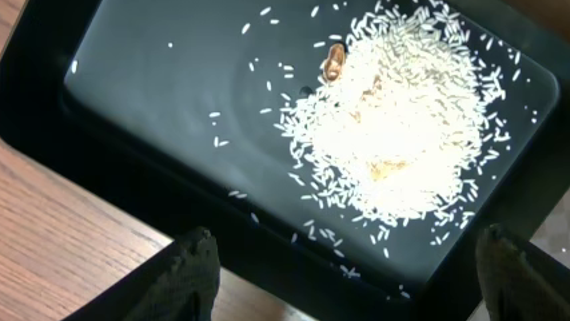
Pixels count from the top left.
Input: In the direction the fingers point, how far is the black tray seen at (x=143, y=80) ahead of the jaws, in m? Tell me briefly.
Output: Estimated 0.156 meters.
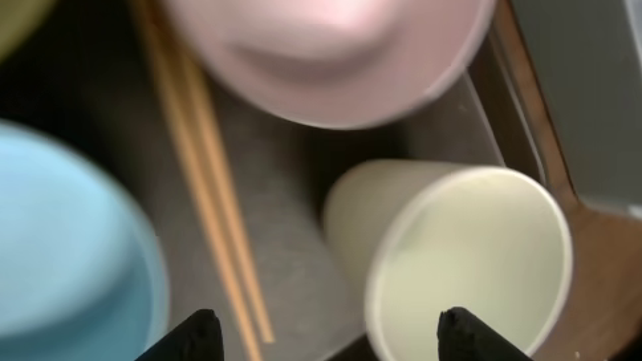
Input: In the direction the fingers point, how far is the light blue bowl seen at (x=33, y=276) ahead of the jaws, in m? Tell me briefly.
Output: Estimated 0.070 meters.
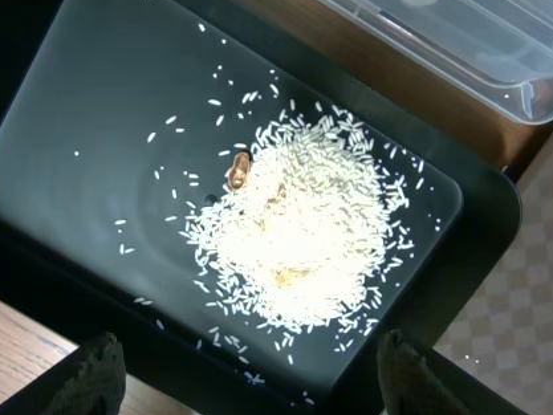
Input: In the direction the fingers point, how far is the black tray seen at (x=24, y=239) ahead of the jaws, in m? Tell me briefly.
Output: Estimated 0.148 meters.
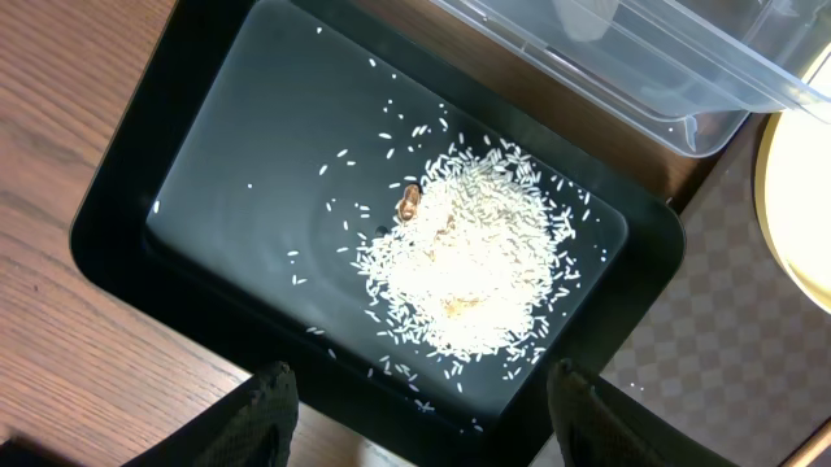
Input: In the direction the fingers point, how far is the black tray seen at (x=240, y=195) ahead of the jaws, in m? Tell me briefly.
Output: Estimated 0.159 meters.
